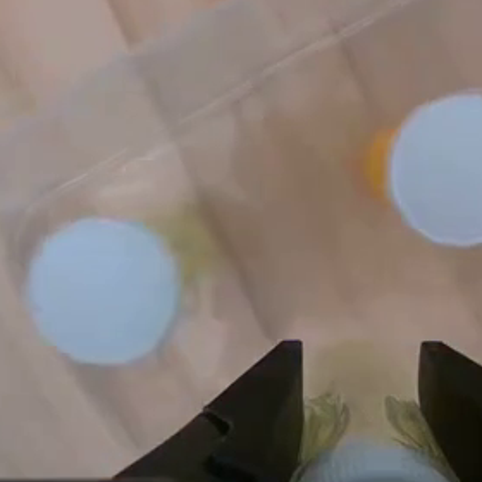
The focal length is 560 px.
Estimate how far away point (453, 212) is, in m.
0.091
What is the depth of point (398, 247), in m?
0.156
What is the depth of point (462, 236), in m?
0.091
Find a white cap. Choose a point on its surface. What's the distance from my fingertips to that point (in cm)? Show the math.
Where the fingertips would meet: at (369, 358), depth ≈ 10.9 cm
White cap: at (462, 183), depth ≈ 9.0 cm
Ahead = object depth - fingertip depth = 9.0 - 10.9 = -1.9 cm
Right of the fingertips ≈ 1.3 cm
Down from the fingertips ≈ -3.2 cm
Distance = √(ahead² + right² + down²) = √((-1.9)² + 1.3² + (-3.2)²) = 3.9 cm
